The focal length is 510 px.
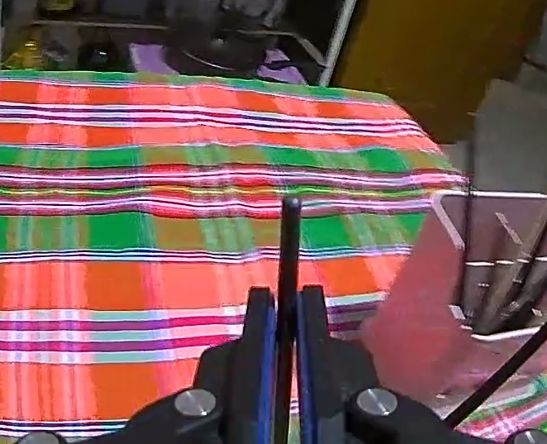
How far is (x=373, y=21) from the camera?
1.57 metres

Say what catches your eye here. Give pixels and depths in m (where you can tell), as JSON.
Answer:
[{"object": "plaid tablecloth", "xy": [42, 264], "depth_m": 0.354}, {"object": "black chopstick", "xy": [287, 255]}, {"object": "holder", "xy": [505, 252]}]

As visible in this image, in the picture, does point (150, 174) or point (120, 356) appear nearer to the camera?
point (120, 356)

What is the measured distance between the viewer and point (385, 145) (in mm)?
605

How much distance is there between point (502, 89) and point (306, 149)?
9.923 feet

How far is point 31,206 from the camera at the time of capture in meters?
0.39

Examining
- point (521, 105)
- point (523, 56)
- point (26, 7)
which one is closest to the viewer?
point (26, 7)

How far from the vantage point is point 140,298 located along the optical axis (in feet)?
1.19

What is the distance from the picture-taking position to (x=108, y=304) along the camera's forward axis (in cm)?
34.9

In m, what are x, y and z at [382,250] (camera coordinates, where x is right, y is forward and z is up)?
(0.102, 0.471, -0.027)

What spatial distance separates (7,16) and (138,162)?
116.8cm

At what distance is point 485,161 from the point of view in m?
2.21

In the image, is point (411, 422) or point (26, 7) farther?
point (26, 7)

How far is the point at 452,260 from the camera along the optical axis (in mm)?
286

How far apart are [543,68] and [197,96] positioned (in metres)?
3.57

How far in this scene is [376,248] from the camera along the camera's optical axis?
471 mm

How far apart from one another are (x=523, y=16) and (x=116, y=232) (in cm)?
206.5

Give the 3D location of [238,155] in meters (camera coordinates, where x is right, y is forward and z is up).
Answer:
(-0.035, 0.509, 0.066)
